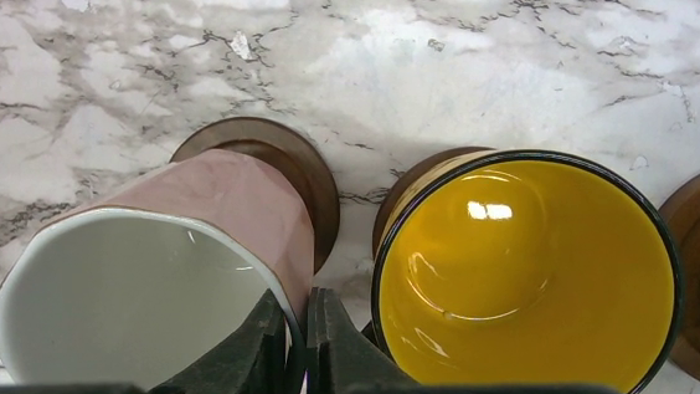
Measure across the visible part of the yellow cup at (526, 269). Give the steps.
Physical size ~ 8.4 cm
Edge pixels: (377, 260), (676, 279)
Size in the image = sqrt((676 - 377)**2 + (279 - 260)**2) = 300 px
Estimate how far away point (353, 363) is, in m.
0.087
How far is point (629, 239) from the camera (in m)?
0.148
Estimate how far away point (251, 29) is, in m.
0.229
